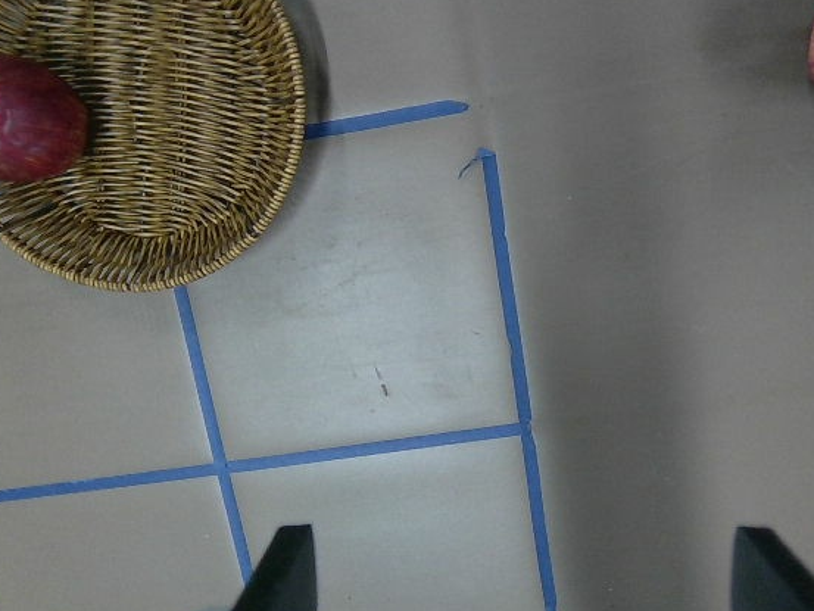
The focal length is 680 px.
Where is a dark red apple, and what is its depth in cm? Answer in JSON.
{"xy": [31, 115], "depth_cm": 42.5}
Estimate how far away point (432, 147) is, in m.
0.472
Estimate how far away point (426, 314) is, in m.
0.495
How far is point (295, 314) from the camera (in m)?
0.499
